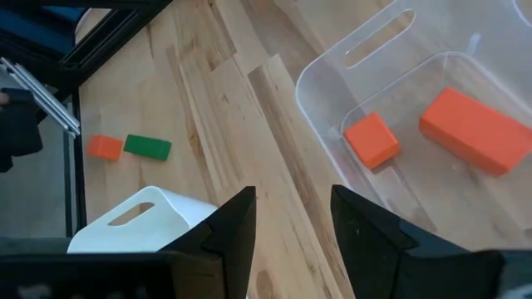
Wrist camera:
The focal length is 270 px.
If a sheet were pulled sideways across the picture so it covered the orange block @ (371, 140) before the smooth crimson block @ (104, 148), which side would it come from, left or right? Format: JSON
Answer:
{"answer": "right"}
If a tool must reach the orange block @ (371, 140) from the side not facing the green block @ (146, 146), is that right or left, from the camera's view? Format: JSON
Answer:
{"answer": "right"}
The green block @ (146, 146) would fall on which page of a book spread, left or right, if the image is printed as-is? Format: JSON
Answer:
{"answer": "left"}
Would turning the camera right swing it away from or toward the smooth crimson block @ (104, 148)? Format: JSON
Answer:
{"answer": "away from"}
